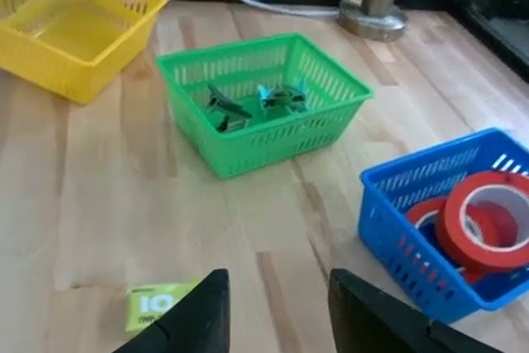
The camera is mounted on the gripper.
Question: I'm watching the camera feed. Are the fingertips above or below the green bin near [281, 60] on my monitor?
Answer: Below.

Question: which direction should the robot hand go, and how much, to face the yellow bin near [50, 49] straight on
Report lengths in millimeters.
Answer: 174 millimeters to the left, then 73 millimeters up.

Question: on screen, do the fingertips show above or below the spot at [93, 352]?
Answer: Above.

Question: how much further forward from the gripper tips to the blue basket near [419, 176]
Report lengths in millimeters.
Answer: 207 millimeters.

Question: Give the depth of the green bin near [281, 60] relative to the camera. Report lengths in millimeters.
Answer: 402 millimeters.

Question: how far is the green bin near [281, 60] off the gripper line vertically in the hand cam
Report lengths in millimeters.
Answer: 66 millimeters up.

